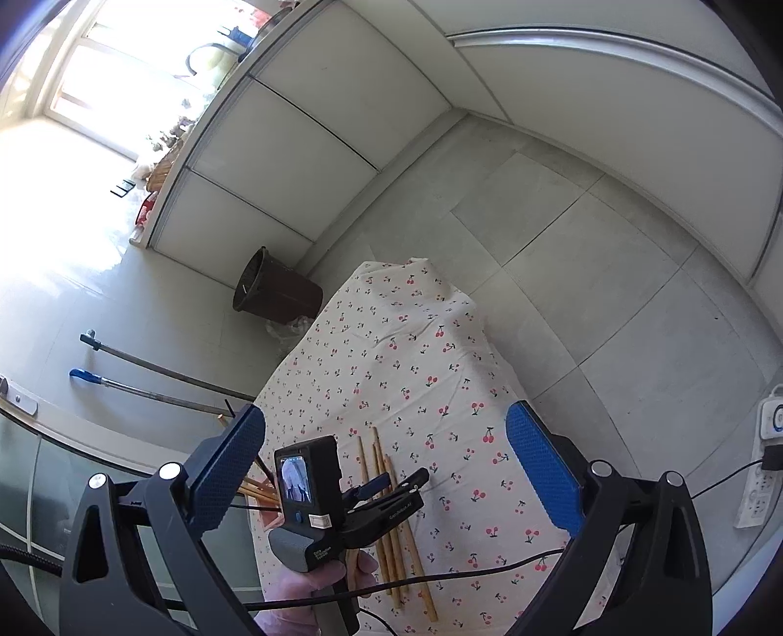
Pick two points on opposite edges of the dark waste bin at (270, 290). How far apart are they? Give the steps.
Real span ~ 21.0 cm
Opposite edges: (262, 316), (295, 271)
Apparent span = sqrt((295 - 262)**2 + (316 - 271)**2) = 56 px
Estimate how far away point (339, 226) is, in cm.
121.6
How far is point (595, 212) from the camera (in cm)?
52.1
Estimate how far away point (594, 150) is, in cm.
43.1
